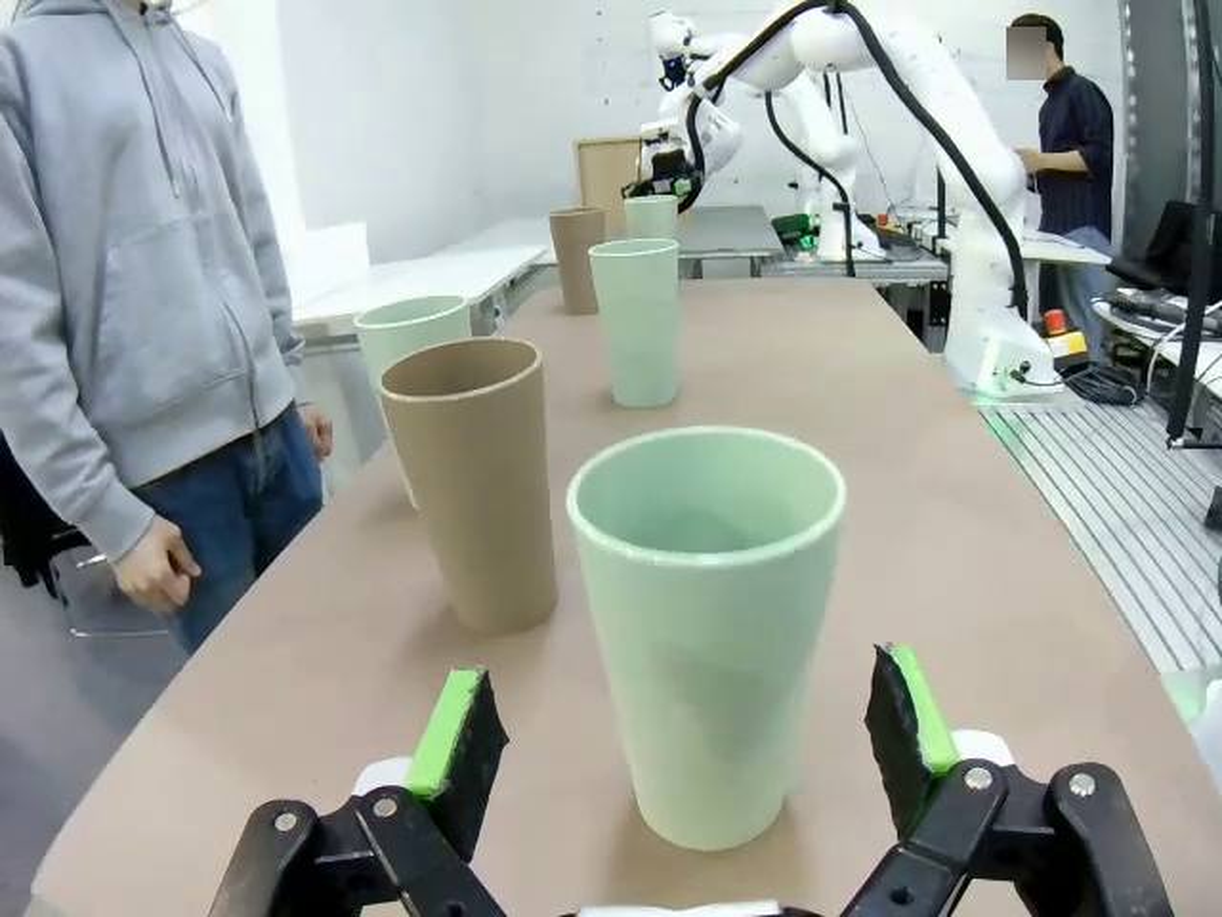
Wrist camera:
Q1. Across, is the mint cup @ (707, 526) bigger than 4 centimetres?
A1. Yep.

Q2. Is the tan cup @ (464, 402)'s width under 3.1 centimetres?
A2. Nope.

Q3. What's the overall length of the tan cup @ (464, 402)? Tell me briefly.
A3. It's about 16.8 centimetres long.

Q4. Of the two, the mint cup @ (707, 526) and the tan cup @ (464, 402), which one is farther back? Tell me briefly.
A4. The tan cup is the more distant one.

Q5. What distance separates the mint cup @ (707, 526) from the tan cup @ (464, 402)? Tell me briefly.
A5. The distance is about 13.1 centimetres.

